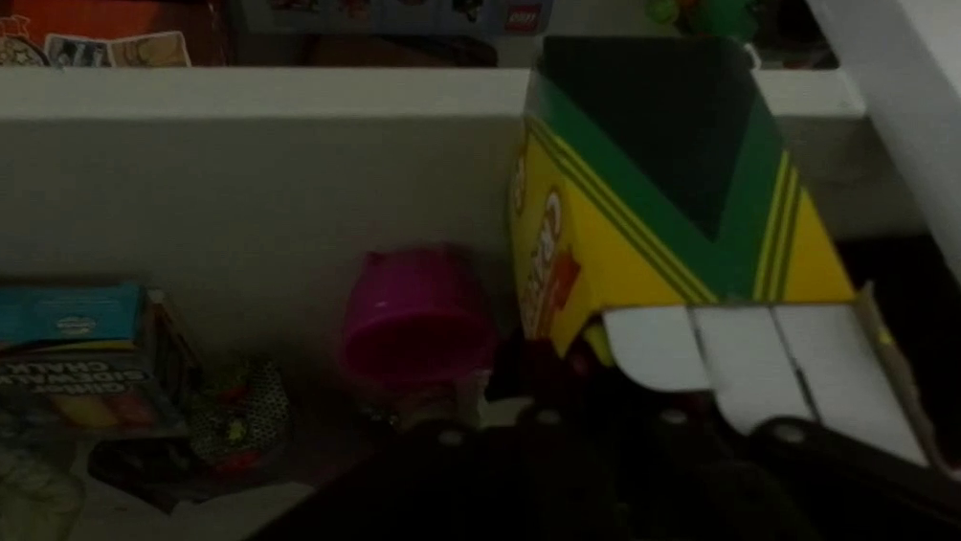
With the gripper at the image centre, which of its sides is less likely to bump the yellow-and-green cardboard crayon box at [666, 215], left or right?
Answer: left
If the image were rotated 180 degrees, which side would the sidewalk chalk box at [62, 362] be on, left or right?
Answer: right
